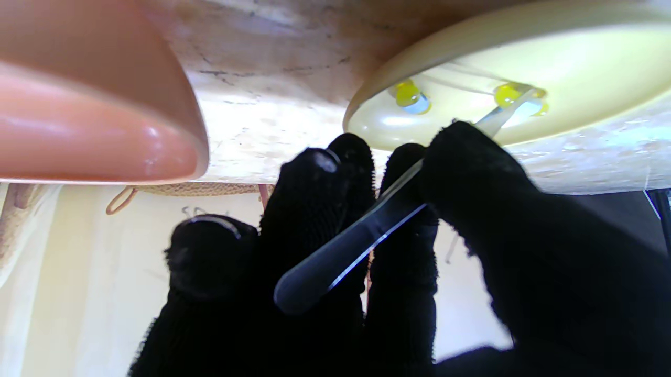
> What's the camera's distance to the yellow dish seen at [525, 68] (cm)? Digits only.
9.7
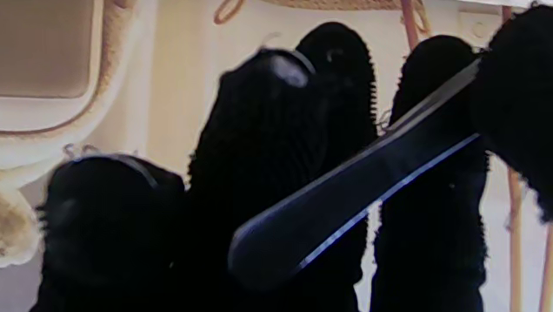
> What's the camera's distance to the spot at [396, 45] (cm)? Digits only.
42.3
